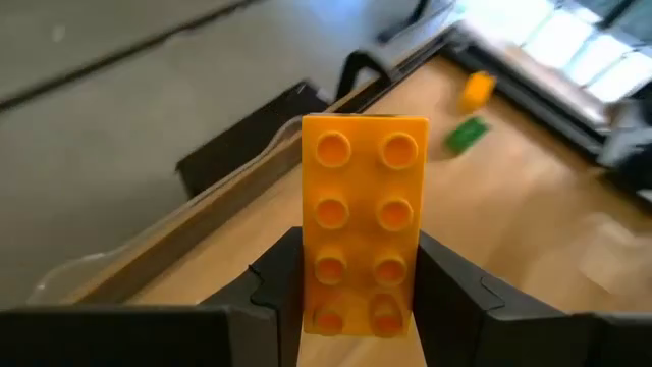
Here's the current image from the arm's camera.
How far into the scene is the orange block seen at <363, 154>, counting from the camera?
3.2 inches.
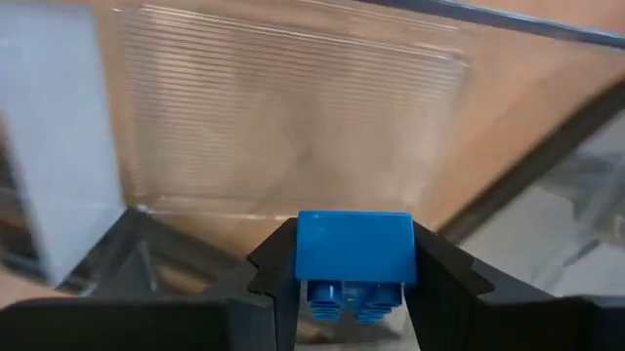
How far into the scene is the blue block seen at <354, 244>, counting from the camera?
3.2 inches.
